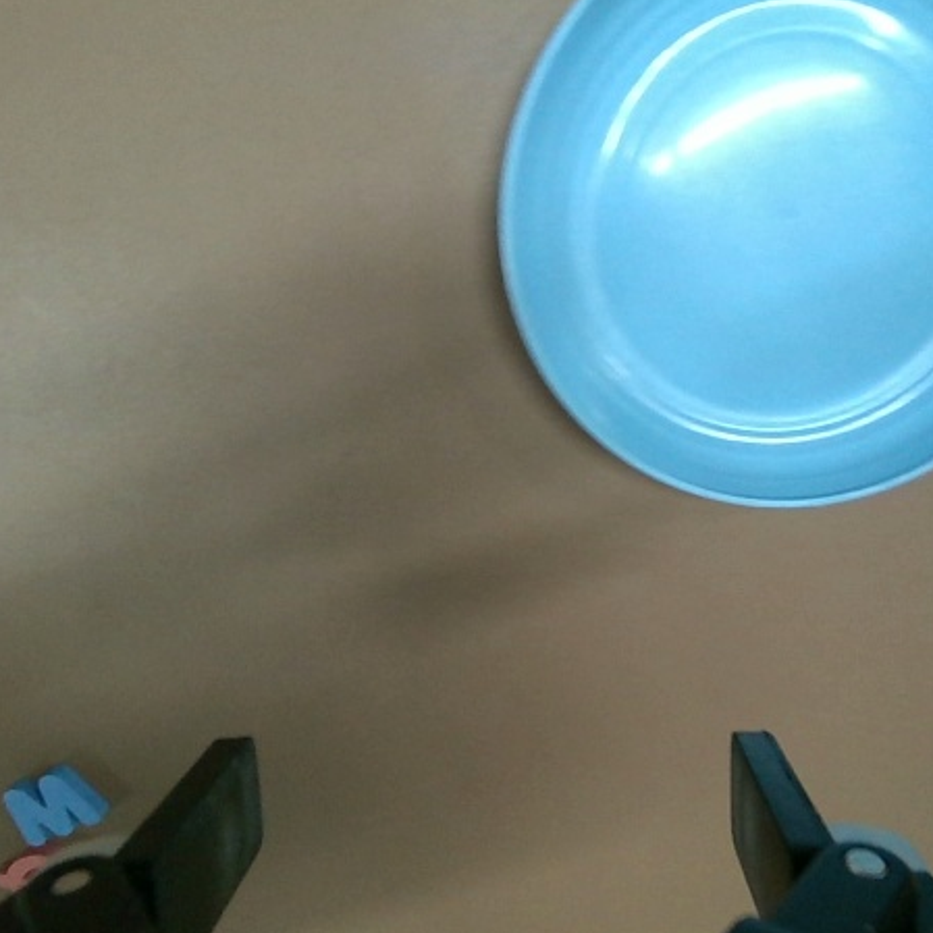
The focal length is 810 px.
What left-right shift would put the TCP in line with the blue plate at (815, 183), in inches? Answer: 4.1 inches to the right
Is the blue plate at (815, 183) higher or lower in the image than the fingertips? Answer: Higher
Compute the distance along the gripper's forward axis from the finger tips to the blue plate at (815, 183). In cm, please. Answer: Roughly 12.7 centimeters
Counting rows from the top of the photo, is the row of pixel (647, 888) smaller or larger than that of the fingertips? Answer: Larger
